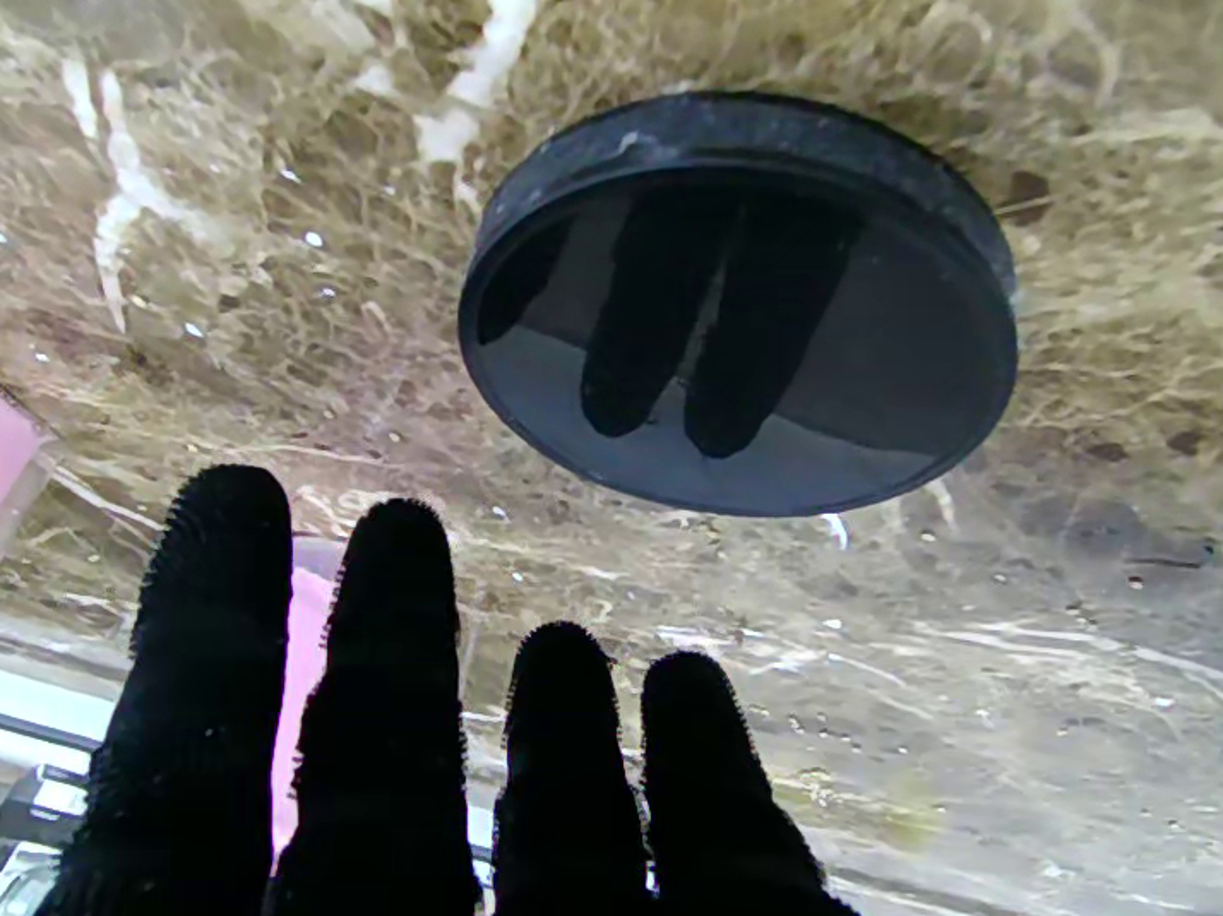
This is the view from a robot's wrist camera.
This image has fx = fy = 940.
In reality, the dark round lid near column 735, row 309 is 8 centimeters wide.
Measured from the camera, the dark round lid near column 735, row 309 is 14 centimeters away.
